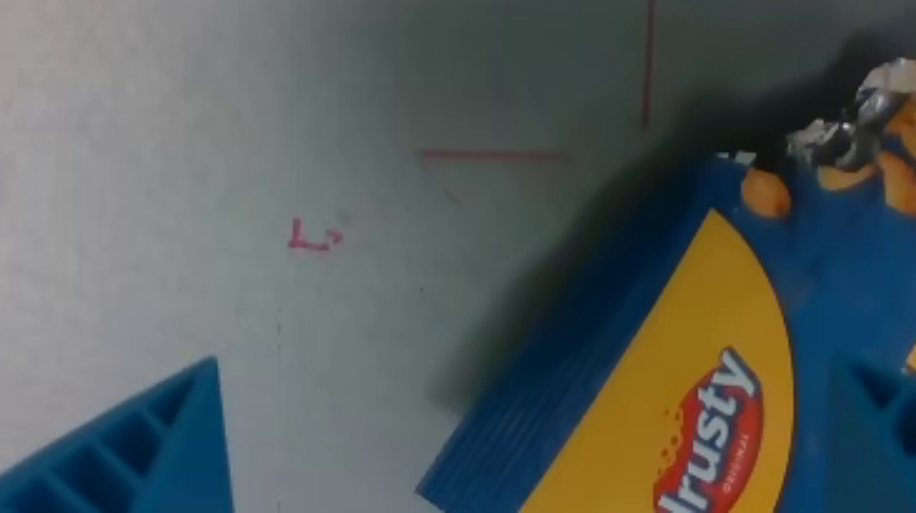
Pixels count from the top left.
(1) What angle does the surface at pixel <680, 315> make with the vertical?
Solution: 82 deg.
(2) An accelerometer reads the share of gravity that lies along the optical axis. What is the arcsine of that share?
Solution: 67 deg.
